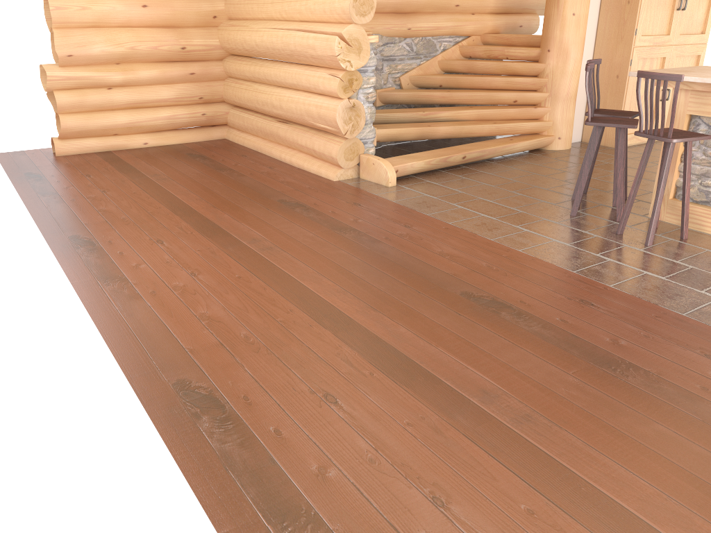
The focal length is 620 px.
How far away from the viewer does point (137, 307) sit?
3893 millimetres

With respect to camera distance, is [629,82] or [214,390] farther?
[629,82]

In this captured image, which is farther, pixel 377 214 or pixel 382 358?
pixel 377 214

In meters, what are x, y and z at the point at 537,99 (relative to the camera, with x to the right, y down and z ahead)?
(2.44, -2.23, 8.24)

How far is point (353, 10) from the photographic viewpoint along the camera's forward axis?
20.1 ft

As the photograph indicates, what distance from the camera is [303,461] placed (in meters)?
2.55

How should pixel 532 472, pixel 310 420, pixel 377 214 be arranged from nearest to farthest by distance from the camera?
pixel 532 472 → pixel 310 420 → pixel 377 214

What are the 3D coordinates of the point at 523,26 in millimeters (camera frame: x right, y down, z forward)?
(2509, -3599, 9212)

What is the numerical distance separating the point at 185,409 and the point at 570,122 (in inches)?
279

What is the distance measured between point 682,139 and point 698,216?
950 mm

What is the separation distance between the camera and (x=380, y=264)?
4562 mm

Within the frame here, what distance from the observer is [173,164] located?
7.61 m

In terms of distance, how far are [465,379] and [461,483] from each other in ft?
2.51

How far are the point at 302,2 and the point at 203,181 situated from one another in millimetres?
2286

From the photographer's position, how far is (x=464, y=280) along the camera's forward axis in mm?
4288

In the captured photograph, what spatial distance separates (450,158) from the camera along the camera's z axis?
7.18 meters

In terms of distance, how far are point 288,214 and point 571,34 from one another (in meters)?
4.75

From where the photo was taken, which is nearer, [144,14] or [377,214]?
[377,214]

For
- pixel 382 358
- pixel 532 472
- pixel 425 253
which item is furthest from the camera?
pixel 425 253

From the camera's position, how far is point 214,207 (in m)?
5.89

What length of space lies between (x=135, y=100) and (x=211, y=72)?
1140 mm

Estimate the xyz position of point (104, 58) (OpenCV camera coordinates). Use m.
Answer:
(-3.22, -2.67, 7.91)

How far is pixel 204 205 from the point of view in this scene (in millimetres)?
5959
